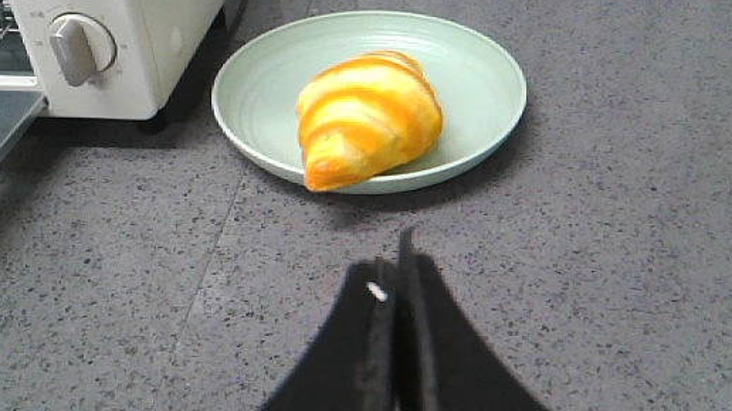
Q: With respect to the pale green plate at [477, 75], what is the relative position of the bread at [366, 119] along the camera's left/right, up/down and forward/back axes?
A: Left: 2.9 inches / down: 1.2 inches / back: 4.6 inches.
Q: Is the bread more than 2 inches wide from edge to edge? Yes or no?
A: Yes.
